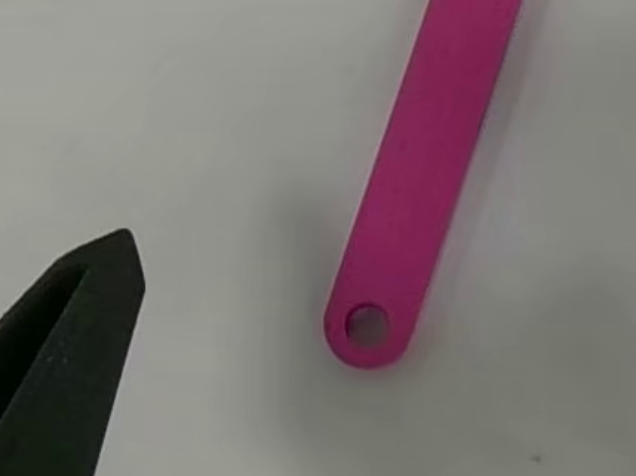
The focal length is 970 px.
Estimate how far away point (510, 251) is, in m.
0.201
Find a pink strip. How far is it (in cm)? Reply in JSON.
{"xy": [426, 149], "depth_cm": 19.8}
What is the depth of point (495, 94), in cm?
20.6
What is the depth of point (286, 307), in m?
0.201
